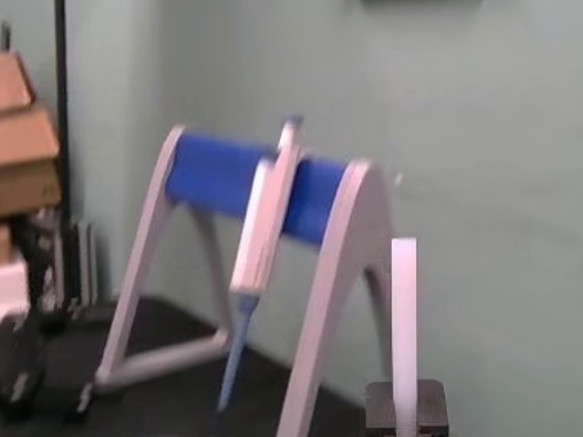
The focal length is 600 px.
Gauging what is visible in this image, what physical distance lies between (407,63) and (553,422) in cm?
52.8

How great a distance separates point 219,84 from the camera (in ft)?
4.015

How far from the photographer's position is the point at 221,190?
58.4 cm

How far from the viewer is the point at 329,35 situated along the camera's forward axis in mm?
971

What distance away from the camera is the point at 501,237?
774 millimetres

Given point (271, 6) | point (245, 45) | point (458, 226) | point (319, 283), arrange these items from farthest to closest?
1. point (245, 45)
2. point (271, 6)
3. point (458, 226)
4. point (319, 283)

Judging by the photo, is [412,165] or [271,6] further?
[271,6]

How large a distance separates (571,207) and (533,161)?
0.246 feet

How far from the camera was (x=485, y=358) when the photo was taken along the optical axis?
2.682ft

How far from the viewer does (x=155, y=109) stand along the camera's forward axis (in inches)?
56.69

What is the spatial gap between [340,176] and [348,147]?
509 millimetres

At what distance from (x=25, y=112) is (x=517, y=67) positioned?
148.8 cm

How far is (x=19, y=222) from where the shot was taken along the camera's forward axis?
186.5cm

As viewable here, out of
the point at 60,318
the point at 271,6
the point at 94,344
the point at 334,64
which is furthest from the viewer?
the point at 271,6

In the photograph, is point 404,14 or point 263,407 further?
point 404,14

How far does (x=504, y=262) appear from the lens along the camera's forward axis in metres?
0.775

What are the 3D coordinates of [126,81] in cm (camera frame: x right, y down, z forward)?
(-40.5, -34.0, 153.1)

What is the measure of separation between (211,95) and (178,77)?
0.139 metres

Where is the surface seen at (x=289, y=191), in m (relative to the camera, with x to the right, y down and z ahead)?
(0.000, -0.022, 0.493)

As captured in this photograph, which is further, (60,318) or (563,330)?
(563,330)

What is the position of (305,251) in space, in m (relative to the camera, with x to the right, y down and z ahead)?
(0.026, 0.057, 1.076)

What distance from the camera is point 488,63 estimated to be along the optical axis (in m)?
0.753

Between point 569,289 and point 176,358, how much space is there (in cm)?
47.4
